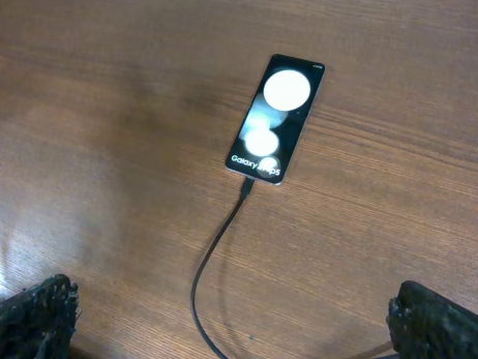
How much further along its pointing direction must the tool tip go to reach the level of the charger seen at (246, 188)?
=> 27.2 cm ahead.
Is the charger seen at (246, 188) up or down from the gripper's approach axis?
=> Shift down.
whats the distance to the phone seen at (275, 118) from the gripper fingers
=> 33.2 cm in a straight line.
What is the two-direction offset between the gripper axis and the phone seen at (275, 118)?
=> You'd move 4.4 cm to the right and 3.9 cm down.
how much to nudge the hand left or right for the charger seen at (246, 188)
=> About 0.9 cm to the right.
